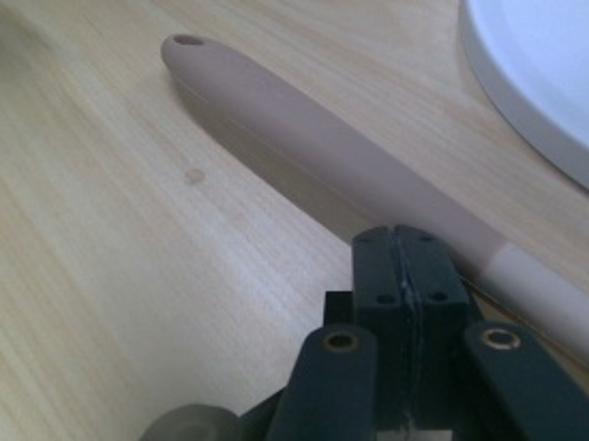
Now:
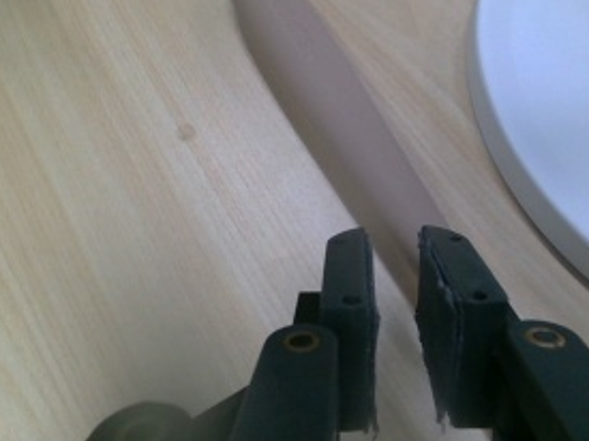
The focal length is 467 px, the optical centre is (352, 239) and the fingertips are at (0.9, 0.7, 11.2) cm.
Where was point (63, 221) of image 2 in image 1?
[72, 291]
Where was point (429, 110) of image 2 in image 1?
[444, 107]
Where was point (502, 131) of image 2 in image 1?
[530, 105]
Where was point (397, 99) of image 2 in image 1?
[408, 103]
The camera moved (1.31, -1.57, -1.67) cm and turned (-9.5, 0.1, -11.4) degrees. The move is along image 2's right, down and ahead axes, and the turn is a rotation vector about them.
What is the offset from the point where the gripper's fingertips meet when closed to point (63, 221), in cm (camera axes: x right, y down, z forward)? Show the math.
Match in image 1: (72, 291)
Lens distortion: small
Without the rotation = (72, 291) rotated by (9.5, -0.1, 11.4) degrees = (72, 157)
Parallax in y = 157 - 221 = -64 px
Pixels from centre = 157 - 239 = -82 px
Depth = (focal length * move down - pixels from centre * move ahead) / parallax = (467 * (-1.57) - (-82) * (-1.67)) / (-64) = (-733.19 - 136.94) / (-64) = -870.13 / (-64) = 13.6 cm
Right of the camera = (x - centre x) * depth / focal length = (63 - 352) * 13.6 / 467 = -8.4 cm
Down from the camera = (y - centre y) * depth / focal length = (221 - 239) * 13.6 / 467 = -0.5 cm
From the fingertips = (right, down, depth) - fingertips = (-8.4, -0.5, 13.6) - (0.9, 0.7, 11.2) = (-9.3, -1.2, 2.4) cm
Would the fingertips close on that exact spot? no
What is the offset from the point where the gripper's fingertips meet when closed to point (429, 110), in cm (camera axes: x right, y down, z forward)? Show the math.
Match in image 1: (444, 107)
Lens distortion: small
Without the rotation = (444, 107) rotated by (9.5, -0.1, 11.4) degrees = (482, 42)
Parallax in y = 42 - 110 = -68 px
Pixels from centre = 42 - 239 = -197 px
Depth = (focal length * move down - pixels from centre * move ahead) / parallax = (467 * (-1.57) - (-197) * (-1.67)) / (-68) = (-733.19 - 328.99) / (-68) = -1062.18 / (-68) = 15.6 cm
Right of the camera = (x - centre x) * depth / focal length = (429 - 352) * 15.6 / 467 = 2.6 cm
Down from the camera = (y - centre y) * depth / focal length = (110 - 239) * 15.6 / 467 = -4.3 cm
From the fingertips = (right, down, depth) - fingertips = (2.6, -4.3, 15.6) - (0.9, 0.7, 11.2) = (1.7, -5.0, 4.4) cm
Would the fingertips close on that exact spot? no
